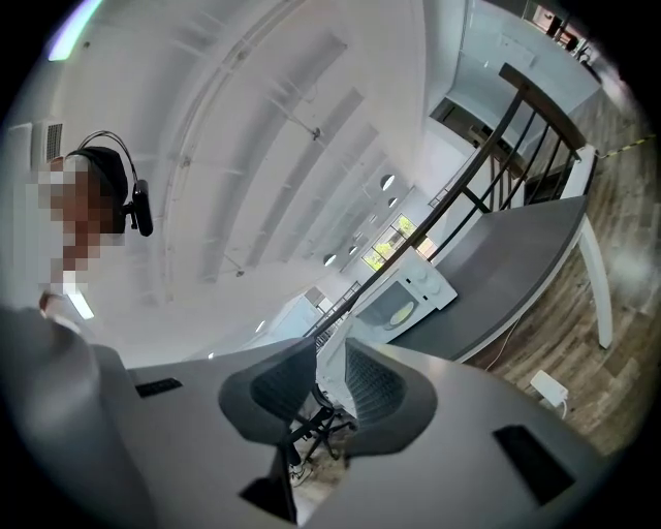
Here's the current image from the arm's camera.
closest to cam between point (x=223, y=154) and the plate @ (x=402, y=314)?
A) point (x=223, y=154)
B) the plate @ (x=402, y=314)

B) the plate @ (x=402, y=314)

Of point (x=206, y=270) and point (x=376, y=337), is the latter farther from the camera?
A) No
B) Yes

A) No

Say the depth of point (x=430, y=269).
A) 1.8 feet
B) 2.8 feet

A) 1.8 feet

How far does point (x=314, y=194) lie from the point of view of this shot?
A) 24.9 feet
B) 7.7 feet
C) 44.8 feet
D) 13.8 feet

D) 13.8 feet

